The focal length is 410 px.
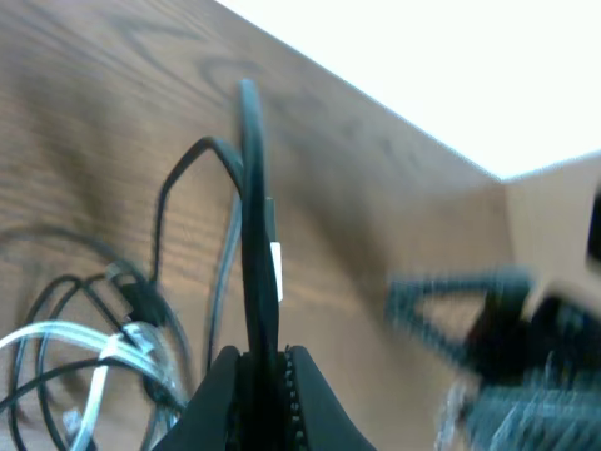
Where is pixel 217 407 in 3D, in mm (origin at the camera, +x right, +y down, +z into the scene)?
(-14, 30, 65)

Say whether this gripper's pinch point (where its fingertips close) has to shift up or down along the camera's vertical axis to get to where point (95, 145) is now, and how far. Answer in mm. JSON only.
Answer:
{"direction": "up", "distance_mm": 103}

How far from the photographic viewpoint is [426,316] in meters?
0.23

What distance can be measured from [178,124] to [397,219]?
37.2 centimetres

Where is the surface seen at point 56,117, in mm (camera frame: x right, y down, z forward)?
(-202, -90, 320)

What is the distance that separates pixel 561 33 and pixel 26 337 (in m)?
0.70

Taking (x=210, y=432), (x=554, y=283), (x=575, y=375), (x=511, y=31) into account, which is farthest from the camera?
(x=554, y=283)

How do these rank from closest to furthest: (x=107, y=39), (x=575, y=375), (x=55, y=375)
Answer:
(x=575, y=375) → (x=55, y=375) → (x=107, y=39)

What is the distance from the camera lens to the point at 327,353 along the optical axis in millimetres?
473

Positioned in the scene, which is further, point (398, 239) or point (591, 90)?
point (591, 90)

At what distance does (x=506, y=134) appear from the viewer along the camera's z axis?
31.54 inches

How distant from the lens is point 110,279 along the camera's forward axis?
1.055 ft

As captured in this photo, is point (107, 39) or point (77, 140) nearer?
point (77, 140)

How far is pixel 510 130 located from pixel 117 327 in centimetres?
75.8

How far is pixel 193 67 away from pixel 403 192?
1.270 ft

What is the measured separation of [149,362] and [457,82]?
59.0cm

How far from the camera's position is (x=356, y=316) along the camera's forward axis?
52.1 cm

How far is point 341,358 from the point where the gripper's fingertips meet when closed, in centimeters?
41.3

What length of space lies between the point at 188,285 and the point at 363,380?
262 millimetres

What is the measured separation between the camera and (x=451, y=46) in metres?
0.57

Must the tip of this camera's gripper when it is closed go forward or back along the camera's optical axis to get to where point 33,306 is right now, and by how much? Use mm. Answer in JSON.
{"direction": "forward", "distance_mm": 184}

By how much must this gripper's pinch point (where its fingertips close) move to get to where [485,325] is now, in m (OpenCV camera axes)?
(0.109, 0.020, 0.134)

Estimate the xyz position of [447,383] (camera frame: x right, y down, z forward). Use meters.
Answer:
(0.219, 0.238, 0.628)

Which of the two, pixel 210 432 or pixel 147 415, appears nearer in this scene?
pixel 210 432

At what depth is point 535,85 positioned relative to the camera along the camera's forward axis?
26.16 inches

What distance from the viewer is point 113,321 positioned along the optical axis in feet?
1.04

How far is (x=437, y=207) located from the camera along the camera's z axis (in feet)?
2.43
